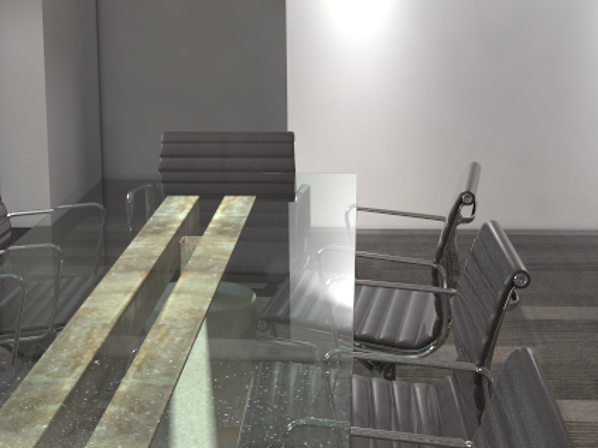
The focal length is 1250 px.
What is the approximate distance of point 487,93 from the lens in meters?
6.48

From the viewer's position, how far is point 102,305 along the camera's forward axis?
2.73 metres

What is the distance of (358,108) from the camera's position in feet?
21.4

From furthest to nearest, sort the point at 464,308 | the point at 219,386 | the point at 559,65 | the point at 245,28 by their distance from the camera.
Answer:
1. the point at 245,28
2. the point at 559,65
3. the point at 464,308
4. the point at 219,386

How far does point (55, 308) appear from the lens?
8.90 ft

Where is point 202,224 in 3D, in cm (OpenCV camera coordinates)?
(-27, 0, 353)

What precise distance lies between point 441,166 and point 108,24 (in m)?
2.53

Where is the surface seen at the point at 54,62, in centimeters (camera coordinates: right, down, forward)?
(-134, -88, 677)

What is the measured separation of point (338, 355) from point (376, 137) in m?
4.22

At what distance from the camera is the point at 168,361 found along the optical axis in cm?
237

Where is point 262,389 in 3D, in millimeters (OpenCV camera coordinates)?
(-66, 288, 2224)

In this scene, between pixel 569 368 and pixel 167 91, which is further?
pixel 167 91

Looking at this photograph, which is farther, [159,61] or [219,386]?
[159,61]

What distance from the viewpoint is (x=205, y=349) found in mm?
2438

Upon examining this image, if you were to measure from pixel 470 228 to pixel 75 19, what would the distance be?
260 cm

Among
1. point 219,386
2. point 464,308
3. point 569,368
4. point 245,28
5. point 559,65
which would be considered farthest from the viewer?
point 245,28

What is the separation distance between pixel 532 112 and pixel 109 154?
288 centimetres

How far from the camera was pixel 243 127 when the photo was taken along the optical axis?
26.1 ft

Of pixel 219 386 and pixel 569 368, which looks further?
pixel 569 368

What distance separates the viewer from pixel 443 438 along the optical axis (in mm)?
2136

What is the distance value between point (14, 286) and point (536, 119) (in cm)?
411

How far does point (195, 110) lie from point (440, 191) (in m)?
2.01

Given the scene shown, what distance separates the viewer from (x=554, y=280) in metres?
5.64
